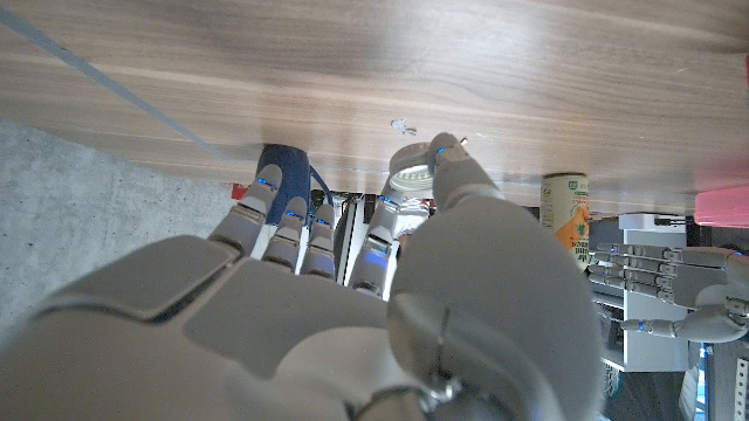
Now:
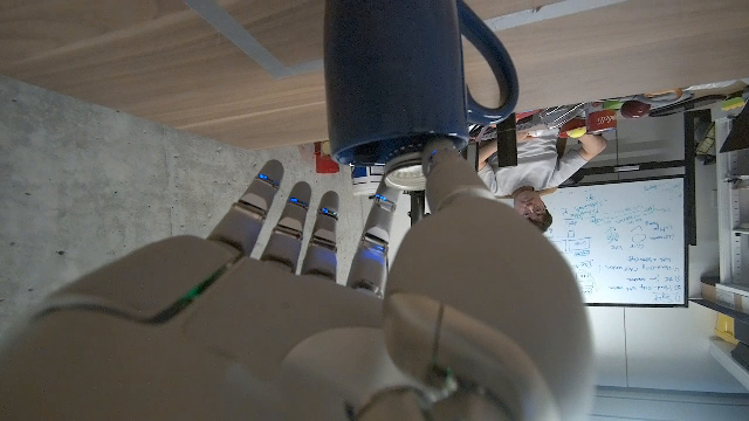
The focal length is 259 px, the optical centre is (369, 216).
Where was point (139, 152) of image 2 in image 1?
[96, 176]
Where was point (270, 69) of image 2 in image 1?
[221, 157]
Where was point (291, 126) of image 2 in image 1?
[222, 174]
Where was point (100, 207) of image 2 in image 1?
[62, 214]
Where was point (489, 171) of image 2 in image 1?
hidden
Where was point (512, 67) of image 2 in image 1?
[331, 198]
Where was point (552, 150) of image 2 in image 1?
[425, 209]
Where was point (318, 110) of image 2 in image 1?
[245, 172]
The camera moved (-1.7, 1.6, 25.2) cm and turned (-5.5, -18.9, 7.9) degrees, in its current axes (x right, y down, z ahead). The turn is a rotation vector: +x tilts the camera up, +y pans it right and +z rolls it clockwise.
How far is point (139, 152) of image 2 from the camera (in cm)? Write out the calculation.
Match in image 1: (96, 176)
Lens distortion: small
With the camera's turn undone = (96, 176) rotated by (5.5, 18.9, -7.9) degrees = (228, 187)
Parallax in x = 228 - 139 = 89 px
Pixels from centre = 228 - 369 = -141 px
Depth = (focal length × move right - pixels from centre × move ahead) / parallax = (259 × (-1.7) - (-141) × 25.2) / 89 = (-440.3 - (-3553.2)) / 89 = 3112.9 / 89 = 35.0 cm
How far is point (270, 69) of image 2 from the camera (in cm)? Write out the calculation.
Match in image 1: (221, 157)
Lens distortion: small, but non-square pixels can throw off triangulation
Depth by eye ≈ 25.4 cm
